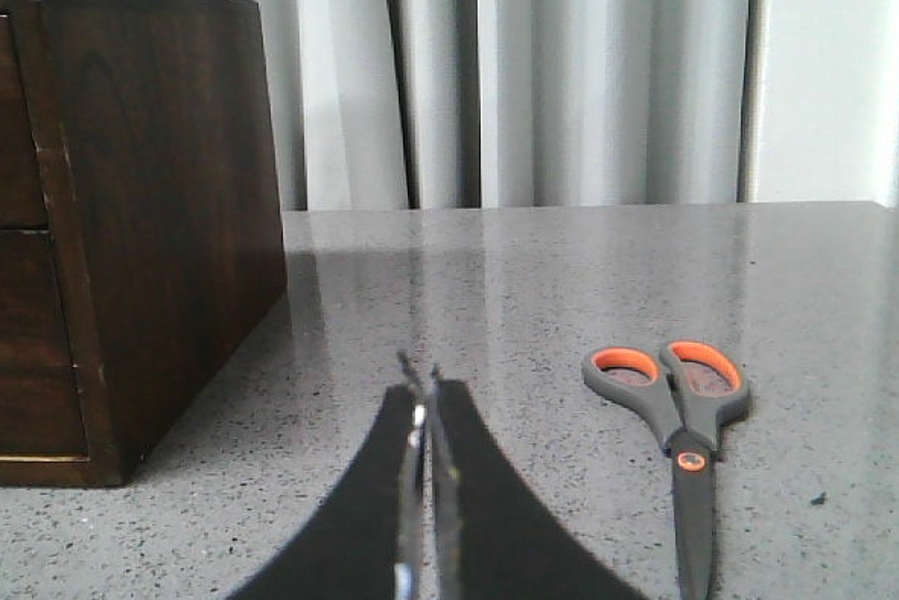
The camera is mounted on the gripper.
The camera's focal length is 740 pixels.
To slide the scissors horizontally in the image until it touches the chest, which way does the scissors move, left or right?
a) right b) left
b) left
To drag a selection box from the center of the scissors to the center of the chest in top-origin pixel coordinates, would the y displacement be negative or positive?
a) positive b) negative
b) negative
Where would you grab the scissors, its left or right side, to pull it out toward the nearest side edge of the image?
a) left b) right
b) right
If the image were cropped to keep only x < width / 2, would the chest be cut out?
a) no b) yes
a) no
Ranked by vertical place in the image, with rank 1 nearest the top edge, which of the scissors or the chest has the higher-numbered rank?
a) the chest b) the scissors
b) the scissors
